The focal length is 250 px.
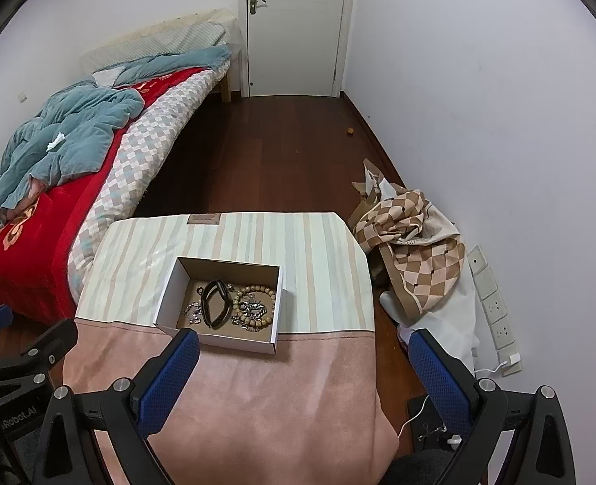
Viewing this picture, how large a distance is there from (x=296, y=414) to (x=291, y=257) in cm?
27.2

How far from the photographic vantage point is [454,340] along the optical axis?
1.912 feet

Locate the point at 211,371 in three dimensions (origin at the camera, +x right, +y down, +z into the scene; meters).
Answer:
(-0.133, 0.194, 0.330)

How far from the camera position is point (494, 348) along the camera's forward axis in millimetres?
556

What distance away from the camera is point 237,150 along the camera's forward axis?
145.6 centimetres

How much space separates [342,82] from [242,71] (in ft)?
3.01

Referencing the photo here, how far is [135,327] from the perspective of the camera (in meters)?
0.36

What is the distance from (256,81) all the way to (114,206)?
77.46 inches

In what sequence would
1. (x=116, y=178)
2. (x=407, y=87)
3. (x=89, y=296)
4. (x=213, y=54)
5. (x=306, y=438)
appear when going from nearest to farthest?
(x=306, y=438), (x=89, y=296), (x=116, y=178), (x=407, y=87), (x=213, y=54)

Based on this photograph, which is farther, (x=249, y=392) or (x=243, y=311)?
(x=243, y=311)

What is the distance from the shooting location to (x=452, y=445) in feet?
1.63

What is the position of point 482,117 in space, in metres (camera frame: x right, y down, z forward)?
(0.596, -0.425, 0.584)

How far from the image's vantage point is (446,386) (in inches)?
2.63

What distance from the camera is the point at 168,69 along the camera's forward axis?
1257 mm

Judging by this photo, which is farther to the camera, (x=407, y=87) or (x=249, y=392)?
(x=407, y=87)

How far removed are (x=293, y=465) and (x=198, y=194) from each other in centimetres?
121.6

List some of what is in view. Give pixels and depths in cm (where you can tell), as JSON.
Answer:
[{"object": "wooden bead bracelet", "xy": [260, 289]}, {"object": "open white cardboard box", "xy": [166, 295], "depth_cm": 33.7}, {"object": "black band", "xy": [215, 304]}]

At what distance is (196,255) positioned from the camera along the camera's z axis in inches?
17.92
